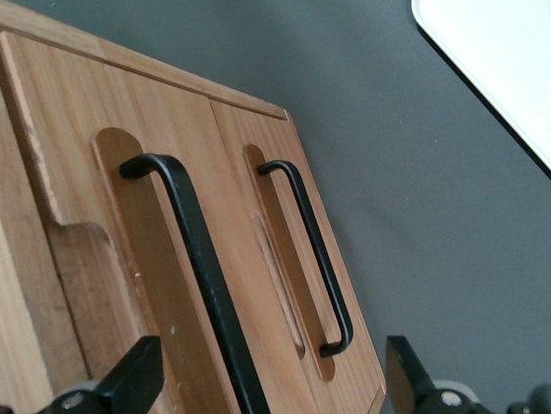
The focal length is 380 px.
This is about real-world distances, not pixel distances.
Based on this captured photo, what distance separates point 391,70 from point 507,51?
10.5cm

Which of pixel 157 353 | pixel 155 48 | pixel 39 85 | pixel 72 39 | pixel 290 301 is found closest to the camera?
pixel 157 353

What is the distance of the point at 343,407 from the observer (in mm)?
311

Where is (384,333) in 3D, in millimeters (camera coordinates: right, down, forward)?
(123, 142, 419)

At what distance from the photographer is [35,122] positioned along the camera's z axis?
0.537 feet

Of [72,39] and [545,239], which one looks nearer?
[72,39]

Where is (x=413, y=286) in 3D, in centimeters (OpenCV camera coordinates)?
(14.8, 8.5, 40.0)

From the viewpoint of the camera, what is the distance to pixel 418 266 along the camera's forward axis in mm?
396

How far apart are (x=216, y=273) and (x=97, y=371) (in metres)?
0.061

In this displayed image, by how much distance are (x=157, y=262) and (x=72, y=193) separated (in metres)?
0.049

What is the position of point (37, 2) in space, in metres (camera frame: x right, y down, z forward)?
(-0.375, -0.323, 0.618)

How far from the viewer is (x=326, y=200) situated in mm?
434

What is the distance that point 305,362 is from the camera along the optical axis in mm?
285

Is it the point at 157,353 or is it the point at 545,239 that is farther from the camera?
the point at 545,239

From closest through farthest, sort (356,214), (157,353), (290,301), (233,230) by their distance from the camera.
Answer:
(157,353) → (233,230) → (290,301) → (356,214)

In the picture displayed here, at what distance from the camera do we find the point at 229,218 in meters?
0.264

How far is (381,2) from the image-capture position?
1.260ft

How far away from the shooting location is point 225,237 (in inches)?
9.97

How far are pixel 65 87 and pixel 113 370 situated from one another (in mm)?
135

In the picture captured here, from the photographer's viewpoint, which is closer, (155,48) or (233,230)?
(233,230)

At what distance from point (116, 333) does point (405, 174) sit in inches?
12.48

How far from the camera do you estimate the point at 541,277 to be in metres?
0.344

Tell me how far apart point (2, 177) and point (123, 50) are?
0.117m
